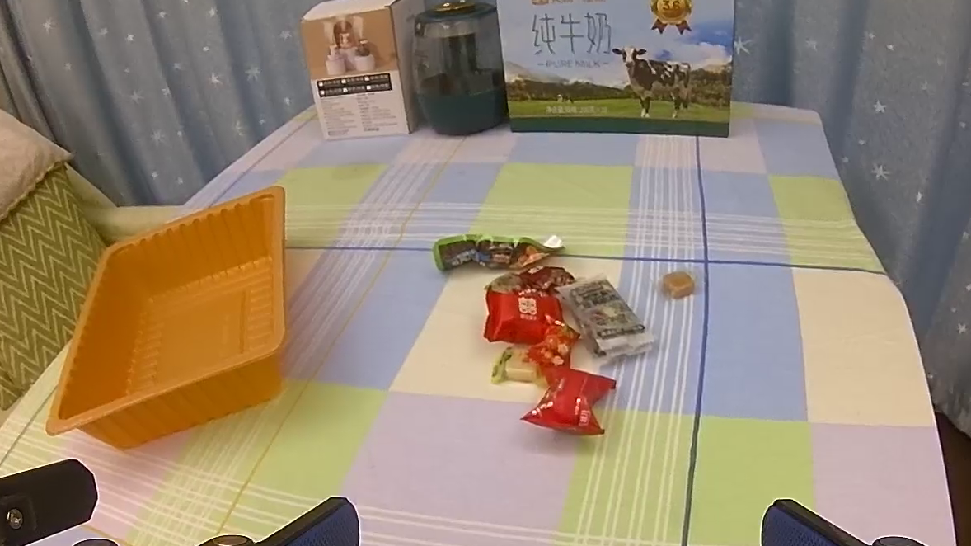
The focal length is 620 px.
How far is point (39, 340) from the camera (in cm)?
91.8
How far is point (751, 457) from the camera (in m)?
0.38
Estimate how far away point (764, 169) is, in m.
0.65
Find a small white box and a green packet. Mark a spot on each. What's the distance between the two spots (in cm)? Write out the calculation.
Small white box: at (354, 40), depth ≈ 68.8 cm
Green packet: at (500, 252), depth ≈ 52.3 cm
Offset across the image ≈ 38.3 cm
Depth offset = 68.8 − 52.3 = 16.5 cm
Distance = √(offset across the image² + depth offset²) = √(38.3² + 16.5²) = 41.7 cm
